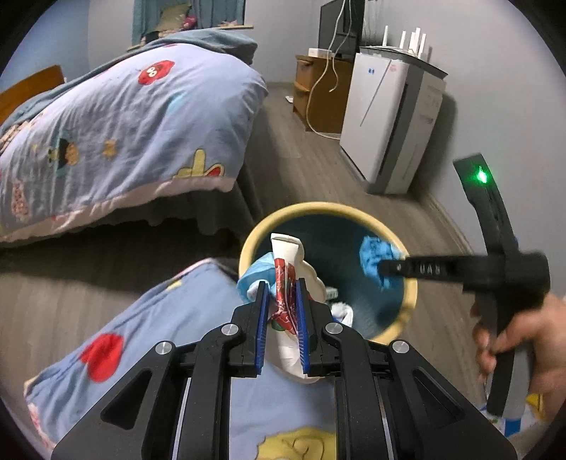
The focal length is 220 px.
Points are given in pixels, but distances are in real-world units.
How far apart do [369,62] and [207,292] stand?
942 mm

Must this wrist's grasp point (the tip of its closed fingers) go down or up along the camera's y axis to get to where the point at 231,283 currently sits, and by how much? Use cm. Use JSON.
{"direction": "down", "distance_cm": 3.6}

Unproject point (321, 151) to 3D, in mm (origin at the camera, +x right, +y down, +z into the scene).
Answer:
(200, -436, 1084)

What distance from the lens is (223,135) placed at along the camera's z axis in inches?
10.47

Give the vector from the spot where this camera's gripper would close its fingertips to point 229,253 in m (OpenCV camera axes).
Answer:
(-0.152, 0.023, 0.477)

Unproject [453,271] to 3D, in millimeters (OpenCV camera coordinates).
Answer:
(109, 24, 107)

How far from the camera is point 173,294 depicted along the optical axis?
0.265 metres

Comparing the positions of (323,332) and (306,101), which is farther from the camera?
(306,101)

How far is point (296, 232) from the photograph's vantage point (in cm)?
37.9

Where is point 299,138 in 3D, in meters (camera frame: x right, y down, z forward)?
(0.097, -0.556, 1.182)

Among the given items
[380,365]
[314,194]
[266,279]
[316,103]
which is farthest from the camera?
[316,103]

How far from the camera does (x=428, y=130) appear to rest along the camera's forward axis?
2.091 ft

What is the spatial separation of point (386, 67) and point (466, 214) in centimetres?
61.2

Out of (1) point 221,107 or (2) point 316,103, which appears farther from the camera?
(2) point 316,103

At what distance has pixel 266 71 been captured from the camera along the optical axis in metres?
2.198

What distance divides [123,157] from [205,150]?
7.66 inches

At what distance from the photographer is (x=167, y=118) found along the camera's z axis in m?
0.265

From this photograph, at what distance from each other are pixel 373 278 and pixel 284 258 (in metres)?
0.148

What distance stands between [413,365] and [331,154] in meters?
1.137

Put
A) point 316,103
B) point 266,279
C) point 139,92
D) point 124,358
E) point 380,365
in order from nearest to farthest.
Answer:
point 380,365, point 266,279, point 124,358, point 139,92, point 316,103

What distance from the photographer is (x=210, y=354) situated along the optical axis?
6.2 centimetres

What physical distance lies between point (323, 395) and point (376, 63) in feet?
3.134

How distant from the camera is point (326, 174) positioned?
92.8 centimetres

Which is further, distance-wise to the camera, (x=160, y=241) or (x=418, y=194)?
(x=418, y=194)

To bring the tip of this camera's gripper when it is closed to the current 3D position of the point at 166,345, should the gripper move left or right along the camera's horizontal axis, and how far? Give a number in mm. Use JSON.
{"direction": "left", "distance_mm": 42}

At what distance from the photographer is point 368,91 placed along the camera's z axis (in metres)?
0.692

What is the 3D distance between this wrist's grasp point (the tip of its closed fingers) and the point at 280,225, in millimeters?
225
